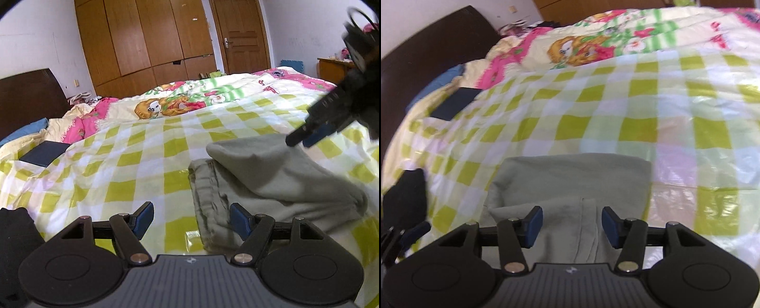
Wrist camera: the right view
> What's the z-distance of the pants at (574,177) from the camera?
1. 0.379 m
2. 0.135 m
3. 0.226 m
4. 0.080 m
3
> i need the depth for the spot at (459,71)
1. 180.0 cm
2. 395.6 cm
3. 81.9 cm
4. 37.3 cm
3
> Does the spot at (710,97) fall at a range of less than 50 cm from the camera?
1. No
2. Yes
2
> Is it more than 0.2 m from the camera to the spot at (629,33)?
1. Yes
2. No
1
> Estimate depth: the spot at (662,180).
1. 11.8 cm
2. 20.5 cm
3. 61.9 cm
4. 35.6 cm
2
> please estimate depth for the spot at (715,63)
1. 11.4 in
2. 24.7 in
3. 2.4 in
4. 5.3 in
1
